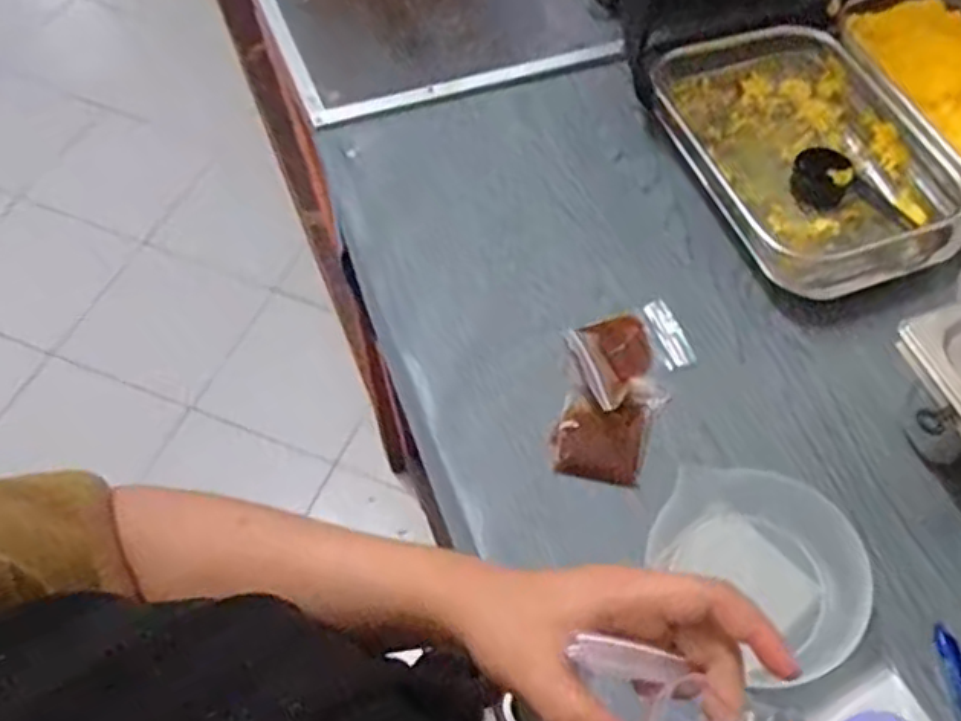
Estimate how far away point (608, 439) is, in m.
0.691
